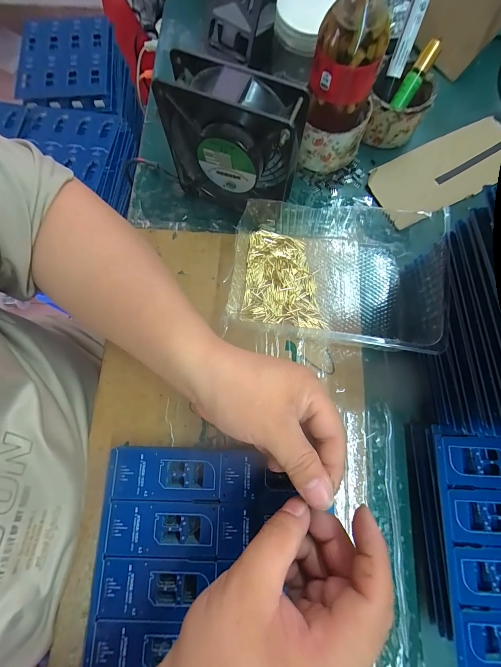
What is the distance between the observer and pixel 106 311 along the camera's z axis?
22.3cm

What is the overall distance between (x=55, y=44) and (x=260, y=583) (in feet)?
2.869

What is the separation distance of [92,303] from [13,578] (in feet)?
0.697

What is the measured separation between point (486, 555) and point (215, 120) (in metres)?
0.416

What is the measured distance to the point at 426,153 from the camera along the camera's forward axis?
335mm

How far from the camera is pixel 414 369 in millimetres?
266

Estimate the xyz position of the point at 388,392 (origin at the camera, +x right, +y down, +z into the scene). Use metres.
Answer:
(0.137, 0.058, 0.278)

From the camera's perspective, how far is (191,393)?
0.676 ft

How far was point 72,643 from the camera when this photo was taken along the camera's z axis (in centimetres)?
22.8

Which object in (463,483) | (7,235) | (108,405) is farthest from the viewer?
(108,405)

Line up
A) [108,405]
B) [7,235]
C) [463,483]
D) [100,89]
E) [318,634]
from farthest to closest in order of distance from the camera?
1. [100,89]
2. [108,405]
3. [463,483]
4. [7,235]
5. [318,634]

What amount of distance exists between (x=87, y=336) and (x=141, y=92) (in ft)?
1.759

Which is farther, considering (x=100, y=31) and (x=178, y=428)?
(x=100, y=31)

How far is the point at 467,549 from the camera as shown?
0.722 feet

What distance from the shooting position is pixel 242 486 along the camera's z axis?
0.239 metres

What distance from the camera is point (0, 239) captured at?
0.682 feet

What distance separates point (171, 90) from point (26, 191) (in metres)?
0.136

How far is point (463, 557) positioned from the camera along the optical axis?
21.8 cm

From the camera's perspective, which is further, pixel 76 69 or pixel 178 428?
pixel 76 69

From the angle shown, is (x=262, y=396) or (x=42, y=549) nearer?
(x=262, y=396)

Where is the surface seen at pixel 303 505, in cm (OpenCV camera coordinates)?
(3.4, 11.0, 17.9)

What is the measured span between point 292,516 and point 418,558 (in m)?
0.179

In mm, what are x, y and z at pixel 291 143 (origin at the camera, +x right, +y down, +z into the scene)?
(32, -149, 219)
